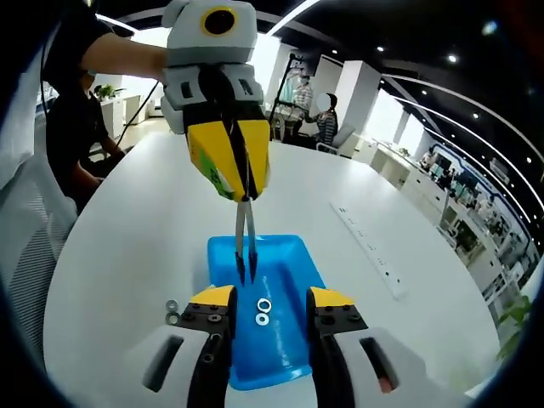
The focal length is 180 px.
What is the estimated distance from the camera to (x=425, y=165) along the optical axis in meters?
3.35

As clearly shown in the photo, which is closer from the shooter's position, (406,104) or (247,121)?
(247,121)

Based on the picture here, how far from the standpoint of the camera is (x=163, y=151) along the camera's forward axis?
1.496 ft

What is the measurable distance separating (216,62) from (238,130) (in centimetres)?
8.4

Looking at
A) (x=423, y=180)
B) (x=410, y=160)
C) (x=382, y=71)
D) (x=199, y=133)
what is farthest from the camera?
(x=410, y=160)

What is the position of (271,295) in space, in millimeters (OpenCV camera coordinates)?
(-2, 112, 212)

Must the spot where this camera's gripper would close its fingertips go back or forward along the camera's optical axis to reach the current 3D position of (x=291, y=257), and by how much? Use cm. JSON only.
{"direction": "forward", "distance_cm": 11.9}

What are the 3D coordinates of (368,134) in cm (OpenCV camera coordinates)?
(269.8, -207.3, 427.8)

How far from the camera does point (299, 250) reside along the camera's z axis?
0.23 metres

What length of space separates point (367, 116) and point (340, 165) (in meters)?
4.10

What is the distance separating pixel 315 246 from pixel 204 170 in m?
0.26

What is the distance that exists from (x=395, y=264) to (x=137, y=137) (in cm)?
348.9

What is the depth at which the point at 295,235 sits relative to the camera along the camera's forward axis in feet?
0.78

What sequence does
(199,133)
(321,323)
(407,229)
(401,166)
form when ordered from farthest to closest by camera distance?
(401,166)
(407,229)
(199,133)
(321,323)

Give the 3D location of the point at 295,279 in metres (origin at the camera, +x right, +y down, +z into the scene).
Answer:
(0.030, 0.098, 0.232)

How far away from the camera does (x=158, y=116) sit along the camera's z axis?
333.0 centimetres

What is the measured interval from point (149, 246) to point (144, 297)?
0.269ft

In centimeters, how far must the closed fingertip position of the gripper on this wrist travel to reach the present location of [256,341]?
9.4

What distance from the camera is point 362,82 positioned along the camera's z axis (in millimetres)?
3028

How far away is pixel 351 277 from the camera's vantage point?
0.27 metres

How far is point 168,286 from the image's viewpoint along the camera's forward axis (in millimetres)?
180

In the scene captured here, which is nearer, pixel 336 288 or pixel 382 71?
pixel 336 288

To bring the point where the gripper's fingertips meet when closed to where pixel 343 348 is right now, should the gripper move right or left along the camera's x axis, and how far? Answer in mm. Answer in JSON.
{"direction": "right", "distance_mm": 21}

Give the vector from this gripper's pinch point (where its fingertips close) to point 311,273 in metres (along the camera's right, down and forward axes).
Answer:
(0.043, 0.018, 0.079)

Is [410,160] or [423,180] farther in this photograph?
[410,160]

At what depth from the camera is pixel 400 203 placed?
645mm

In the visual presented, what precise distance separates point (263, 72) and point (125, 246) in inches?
173.43
